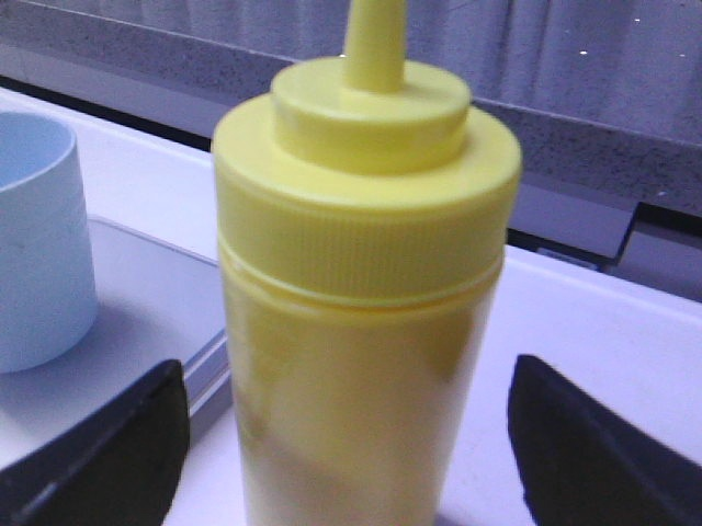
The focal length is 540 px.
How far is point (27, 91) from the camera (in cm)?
57.6
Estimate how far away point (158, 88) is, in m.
0.47
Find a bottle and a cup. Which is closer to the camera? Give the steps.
Bottle: pixel (366, 186), depth ≈ 9.3 cm
Cup: pixel (47, 278), depth ≈ 19.8 cm
Compare the depths: 9.3 < 19.8
Closer: bottle
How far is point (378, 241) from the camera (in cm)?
9.3
